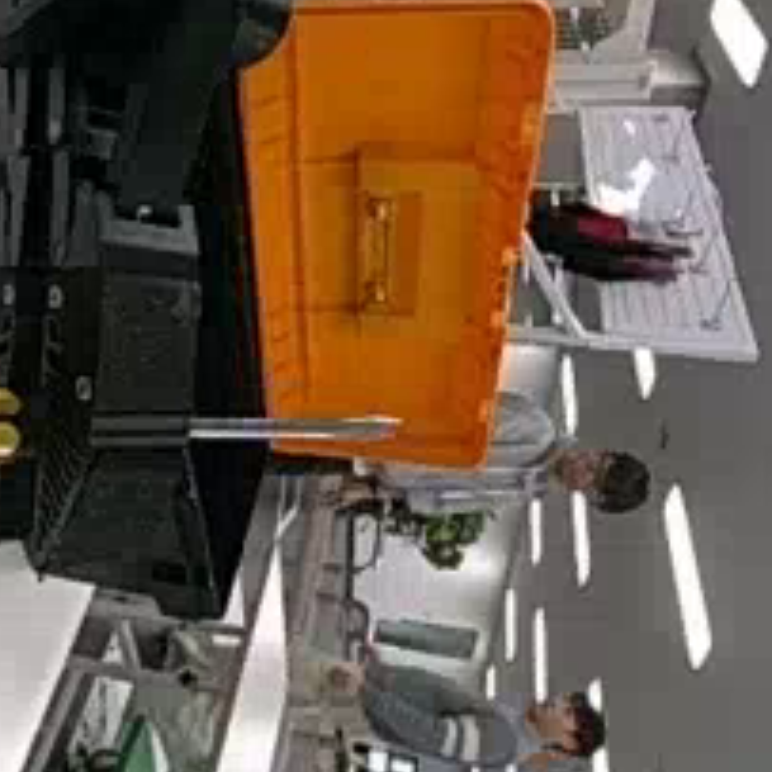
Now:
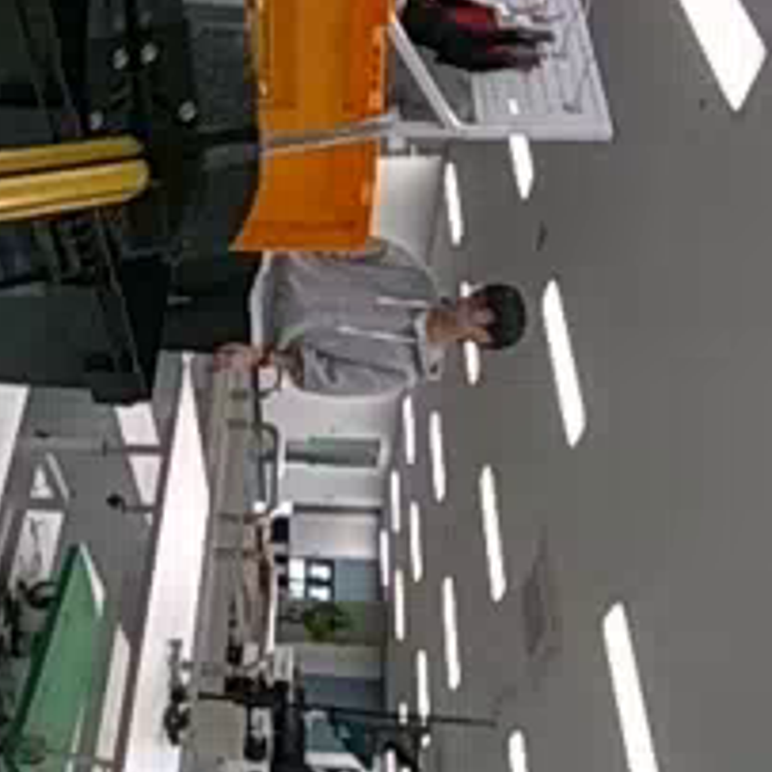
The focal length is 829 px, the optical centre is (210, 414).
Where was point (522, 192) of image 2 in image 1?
[643, 391]
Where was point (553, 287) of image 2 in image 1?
[677, 490]
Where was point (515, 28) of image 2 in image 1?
[648, 241]
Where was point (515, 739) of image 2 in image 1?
out of view
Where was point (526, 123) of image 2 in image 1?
[659, 338]
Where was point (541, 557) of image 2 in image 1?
out of view
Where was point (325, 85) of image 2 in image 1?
[446, 297]
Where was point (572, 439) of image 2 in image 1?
[694, 662]
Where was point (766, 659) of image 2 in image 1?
out of view
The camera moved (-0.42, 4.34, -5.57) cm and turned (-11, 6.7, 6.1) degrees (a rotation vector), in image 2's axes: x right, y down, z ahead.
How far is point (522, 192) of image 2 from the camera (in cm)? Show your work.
Same point in image 1: (643, 391)
Lens distortion: small
Corrected for the turn = (643, 391) rotated by (11, -6.7, -6.1) degrees = (523, 194)
Disparity in y = 194 - 192 = 2 px, too small to triangulate
Estimated depth ≈ 685.3 cm
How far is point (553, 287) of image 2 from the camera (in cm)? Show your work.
Same point in image 1: (677, 490)
Lens distortion: small
Corrected for the turn = (677, 490) rotated by (11, -6.7, -6.1) degrees = (556, 288)
Disparity in x = 556 - 553 = 3 px, too small to triangulate
Estimated depth ≈ 591.2 cm
